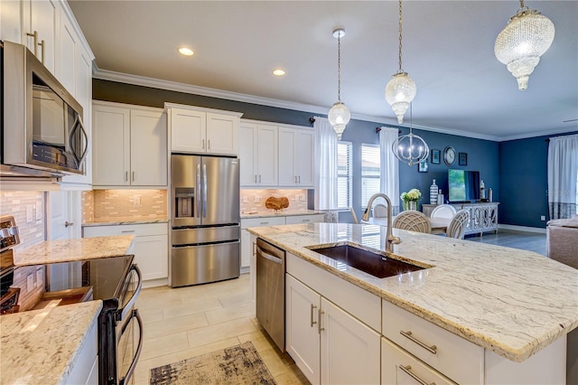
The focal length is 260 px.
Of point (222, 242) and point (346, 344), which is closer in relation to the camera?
point (346, 344)

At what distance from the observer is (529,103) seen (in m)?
4.77

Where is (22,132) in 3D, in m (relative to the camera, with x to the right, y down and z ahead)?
(-1.00, -0.22, 0.99)

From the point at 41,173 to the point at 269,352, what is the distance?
1.97m

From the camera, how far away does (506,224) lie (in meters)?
8.08

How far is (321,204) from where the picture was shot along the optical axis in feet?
16.1

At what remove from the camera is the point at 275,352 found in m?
2.15

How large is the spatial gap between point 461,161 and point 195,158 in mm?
7139

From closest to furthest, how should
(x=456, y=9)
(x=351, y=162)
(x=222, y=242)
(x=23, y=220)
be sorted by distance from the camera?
(x=23, y=220) < (x=456, y=9) < (x=222, y=242) < (x=351, y=162)

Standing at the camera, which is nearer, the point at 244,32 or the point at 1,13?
the point at 1,13

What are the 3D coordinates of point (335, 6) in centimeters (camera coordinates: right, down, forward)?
(39, -156, 222)

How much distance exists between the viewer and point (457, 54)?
9.98 feet

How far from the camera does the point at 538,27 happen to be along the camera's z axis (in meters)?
1.38

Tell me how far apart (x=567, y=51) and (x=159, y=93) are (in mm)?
5081

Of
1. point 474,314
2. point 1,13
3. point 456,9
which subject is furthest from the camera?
point 456,9

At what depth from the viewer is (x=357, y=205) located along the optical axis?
217 inches

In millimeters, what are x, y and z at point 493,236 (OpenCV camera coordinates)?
(5466, 1171, 7055)

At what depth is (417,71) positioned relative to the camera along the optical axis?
347 centimetres

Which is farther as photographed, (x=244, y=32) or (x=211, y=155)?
(x=211, y=155)

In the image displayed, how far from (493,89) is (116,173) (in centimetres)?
564

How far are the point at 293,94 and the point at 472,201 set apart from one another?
19.8 feet

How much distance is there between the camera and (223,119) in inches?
150

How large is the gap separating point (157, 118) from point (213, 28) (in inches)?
63.4
